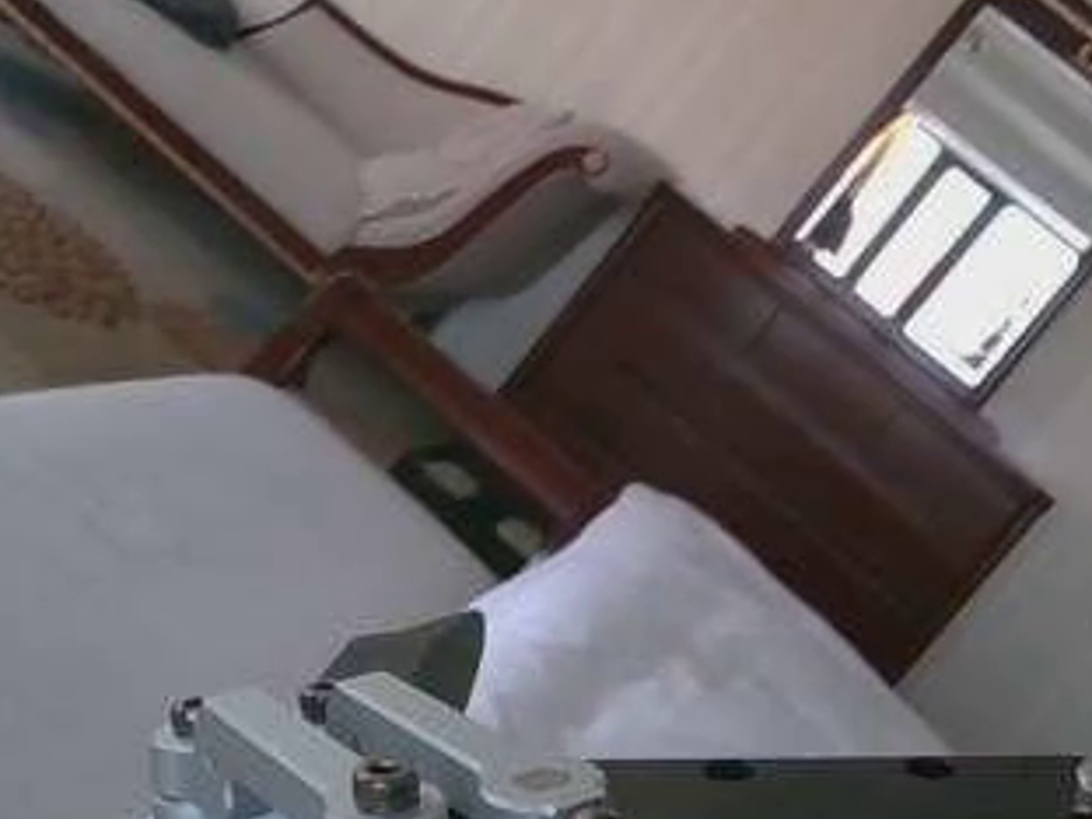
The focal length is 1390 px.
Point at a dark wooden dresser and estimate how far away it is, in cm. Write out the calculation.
Pixel: (701, 372)
Edge pixels: (589, 283), (975, 585)
Span in pixels = √((975 - 589)² + (585 - 283)²) = 490 px
Real span ≈ 113.5 cm
Depth = focal length × real span / span in pixels = 1390 × 113.5 / 490 = 322.0 cm
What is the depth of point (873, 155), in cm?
360.4
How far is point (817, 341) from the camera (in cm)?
320.3
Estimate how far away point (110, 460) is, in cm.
124.7
